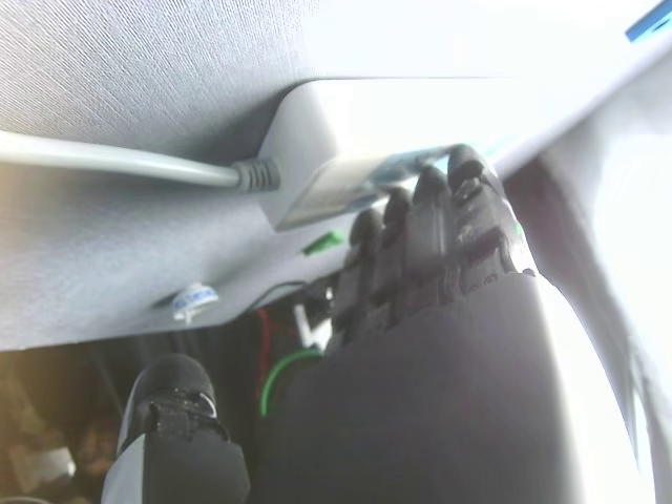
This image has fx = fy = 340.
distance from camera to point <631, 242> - 48 cm
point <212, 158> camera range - 13 cm
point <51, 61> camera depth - 7 cm
